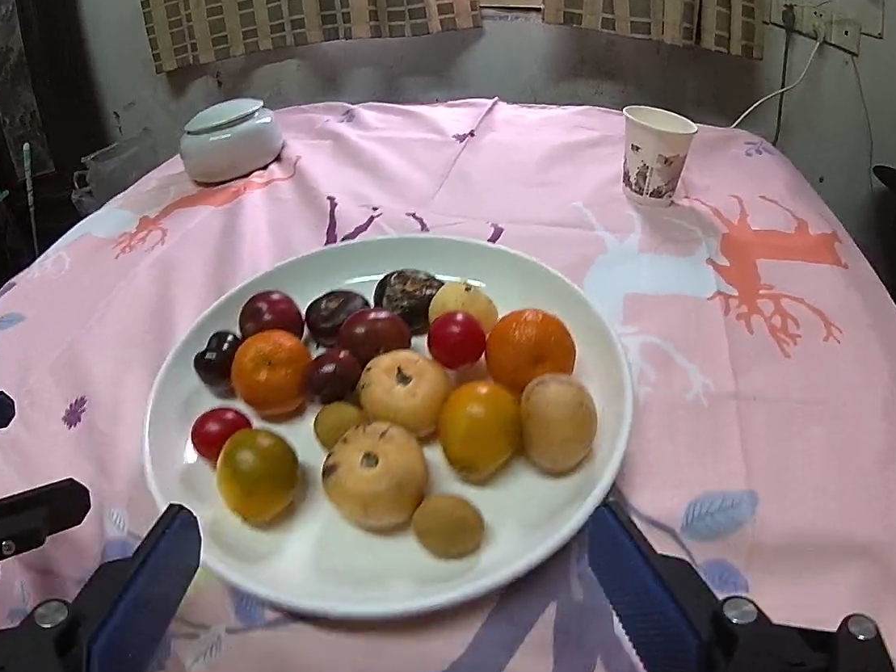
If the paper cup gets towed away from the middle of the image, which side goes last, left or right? left
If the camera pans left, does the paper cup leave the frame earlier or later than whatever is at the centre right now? earlier
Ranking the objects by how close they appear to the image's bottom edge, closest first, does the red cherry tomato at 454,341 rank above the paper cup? yes
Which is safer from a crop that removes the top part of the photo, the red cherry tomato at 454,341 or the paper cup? the red cherry tomato
